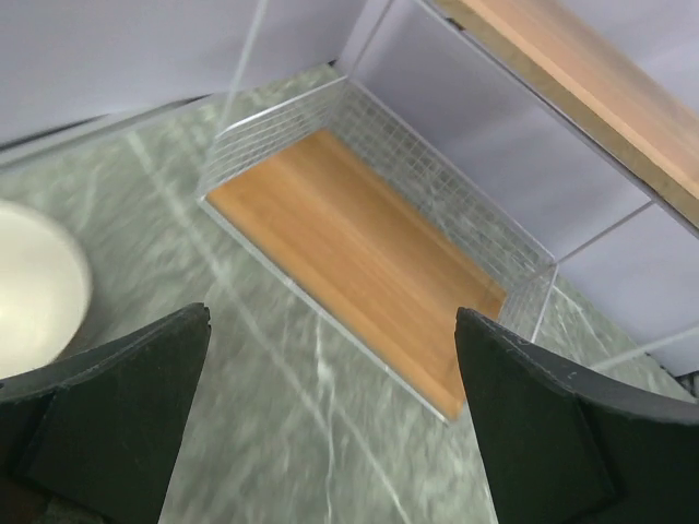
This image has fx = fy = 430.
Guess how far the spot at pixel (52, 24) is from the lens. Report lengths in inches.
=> 11.6
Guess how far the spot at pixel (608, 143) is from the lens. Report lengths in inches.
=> 7.7
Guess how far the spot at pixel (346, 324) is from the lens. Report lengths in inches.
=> 14.6
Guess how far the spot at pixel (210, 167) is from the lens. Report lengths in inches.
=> 15.8
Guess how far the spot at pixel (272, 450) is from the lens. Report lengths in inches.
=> 11.6
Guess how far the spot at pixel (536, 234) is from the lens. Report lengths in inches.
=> 24.8
